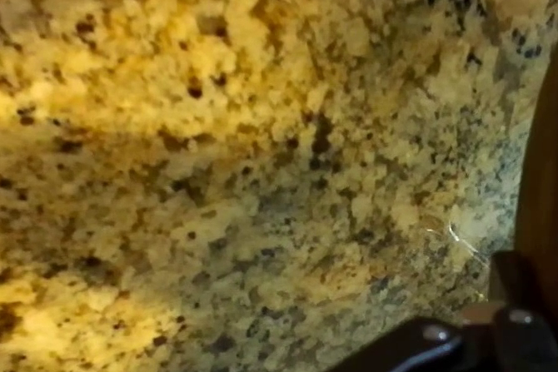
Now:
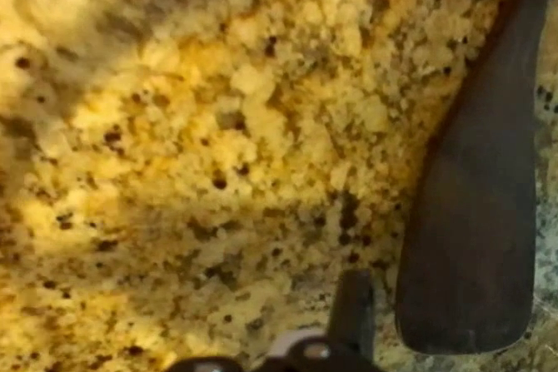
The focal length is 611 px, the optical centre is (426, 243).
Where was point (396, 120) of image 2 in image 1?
[377, 46]
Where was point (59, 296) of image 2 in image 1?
[14, 197]
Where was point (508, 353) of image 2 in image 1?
[456, 291]
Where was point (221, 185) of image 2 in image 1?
[197, 93]
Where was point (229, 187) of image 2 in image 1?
[204, 97]
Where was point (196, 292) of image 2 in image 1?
[161, 205]
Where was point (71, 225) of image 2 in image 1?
[32, 120]
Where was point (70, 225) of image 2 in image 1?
[31, 120]
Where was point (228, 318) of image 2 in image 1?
[192, 235]
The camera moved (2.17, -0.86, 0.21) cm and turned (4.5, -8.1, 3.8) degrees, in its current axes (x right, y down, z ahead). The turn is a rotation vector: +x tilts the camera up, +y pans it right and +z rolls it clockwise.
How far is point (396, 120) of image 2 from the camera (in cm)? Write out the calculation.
In image 1: (377, 46)
Lens distortion: small
With the camera's turn undone = (377, 46) rotated by (-4.5, 8.1, -3.8) degrees = (453, 99)
Shift in x = 453 - 396 = 57 px
Pixels from centre = 453 - 426 = 27 px
Depth = (focal length × move right - pixels from centre × move ahead) / shift = (611 × 2.17 - 27 × 0.21) / 57 = (1325.87 - 5.67) / 57 = 1320.2 / 57 = 23.2 cm
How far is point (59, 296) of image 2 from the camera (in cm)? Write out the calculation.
In image 1: (14, 197)
Lens distortion: small
With the camera's turn undone = (14, 197) rotated by (-4.5, 8.1, -3.8) degrees = (129, 269)
Shift in x = 129 - 59 = 70 px
Pixels from centre = 129 - 426 = -297 px
Depth = (focal length × move right - pixels from centre × move ahead) / shift = (611 × 2.17 - (-297) × 0.21) / 70 = (1325.87 - (-62.37)) / 70 = 1388.24 / 70 = 19.8 cm
